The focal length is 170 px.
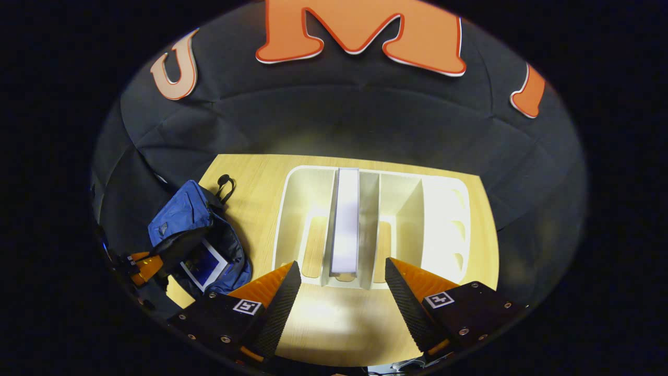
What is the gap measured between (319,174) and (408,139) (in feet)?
0.828

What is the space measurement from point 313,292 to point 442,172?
584mm

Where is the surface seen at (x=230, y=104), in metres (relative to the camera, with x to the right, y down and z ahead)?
(-0.257, -0.246, 0.294)

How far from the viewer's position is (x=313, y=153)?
0.526 meters

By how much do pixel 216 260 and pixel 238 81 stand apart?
48.1cm

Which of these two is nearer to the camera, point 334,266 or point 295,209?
point 334,266

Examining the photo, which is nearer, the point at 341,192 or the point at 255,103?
the point at 341,192

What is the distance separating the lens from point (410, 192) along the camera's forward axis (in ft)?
1.037

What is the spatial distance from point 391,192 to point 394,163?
241 mm

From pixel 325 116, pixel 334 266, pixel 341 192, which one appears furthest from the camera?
pixel 325 116

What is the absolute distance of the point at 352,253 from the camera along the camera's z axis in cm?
16.5

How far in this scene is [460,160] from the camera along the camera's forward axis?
0.398 meters

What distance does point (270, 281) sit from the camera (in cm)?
9.9

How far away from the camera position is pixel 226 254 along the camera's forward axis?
346mm

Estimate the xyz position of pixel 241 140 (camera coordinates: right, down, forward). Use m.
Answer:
(-0.312, -0.200, 0.471)

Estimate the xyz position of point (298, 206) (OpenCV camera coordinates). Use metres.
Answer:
(-0.081, 0.033, 0.362)

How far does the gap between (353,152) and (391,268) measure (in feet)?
1.393

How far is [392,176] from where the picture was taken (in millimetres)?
286

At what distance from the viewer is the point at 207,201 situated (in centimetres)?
35.8

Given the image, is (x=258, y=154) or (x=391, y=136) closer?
(x=391, y=136)

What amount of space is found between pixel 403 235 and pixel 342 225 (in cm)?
22.5

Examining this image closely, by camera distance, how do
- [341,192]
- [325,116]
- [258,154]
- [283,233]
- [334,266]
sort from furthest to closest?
[258,154] → [325,116] → [283,233] → [341,192] → [334,266]

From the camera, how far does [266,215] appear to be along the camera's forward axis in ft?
1.455
